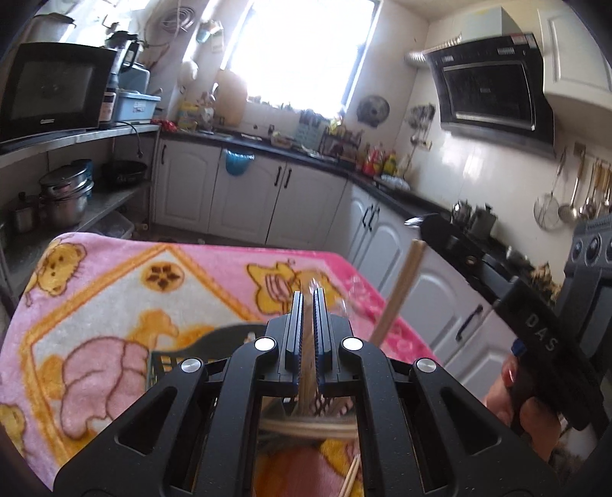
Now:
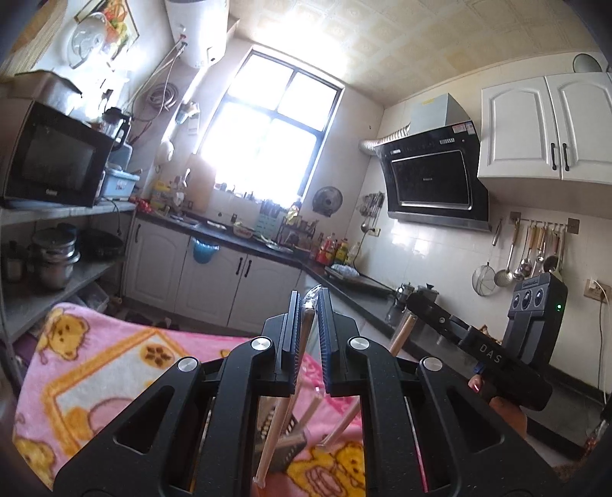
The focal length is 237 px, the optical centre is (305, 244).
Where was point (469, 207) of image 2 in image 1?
[533, 127]
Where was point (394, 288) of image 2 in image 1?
[448, 206]
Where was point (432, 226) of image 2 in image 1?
[491, 143]
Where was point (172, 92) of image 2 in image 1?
[188, 13]
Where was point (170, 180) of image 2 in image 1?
[197, 98]
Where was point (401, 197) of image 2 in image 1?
[456, 108]
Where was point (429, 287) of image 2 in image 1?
[488, 209]
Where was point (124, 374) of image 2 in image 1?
[116, 304]
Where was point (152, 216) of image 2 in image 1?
[177, 134]
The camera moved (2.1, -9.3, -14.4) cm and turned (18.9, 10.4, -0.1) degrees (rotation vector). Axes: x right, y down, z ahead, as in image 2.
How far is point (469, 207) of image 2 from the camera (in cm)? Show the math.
Same point in image 1: (533, 127)
Lens distortion: too large to triangulate
Depth ≈ 104.7 cm
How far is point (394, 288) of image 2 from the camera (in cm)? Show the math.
Same point in image 1: (448, 206)
Lens distortion: too large to triangulate
Depth ≈ 156.5 cm
